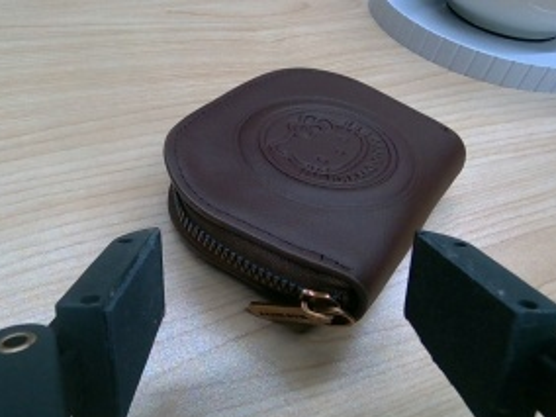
Side to side, the width of the brown zip pouch is about 8.3 cm.
